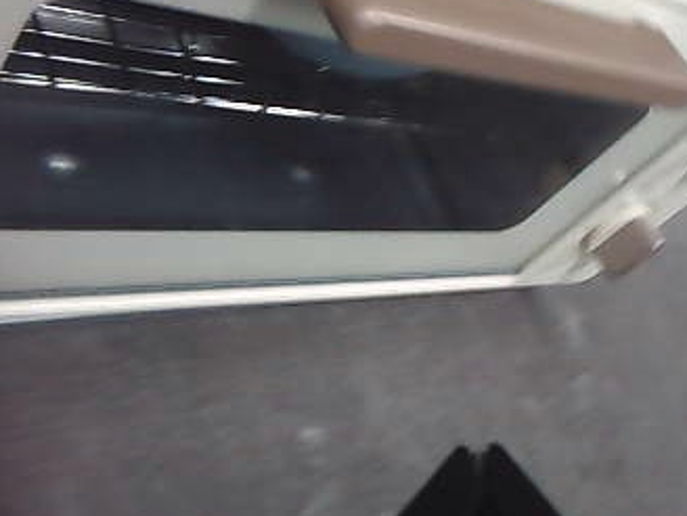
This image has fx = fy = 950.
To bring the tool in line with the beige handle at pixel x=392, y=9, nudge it left.
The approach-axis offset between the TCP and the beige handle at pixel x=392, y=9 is 9.5 centimetres.
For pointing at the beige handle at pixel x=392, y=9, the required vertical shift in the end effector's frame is up.
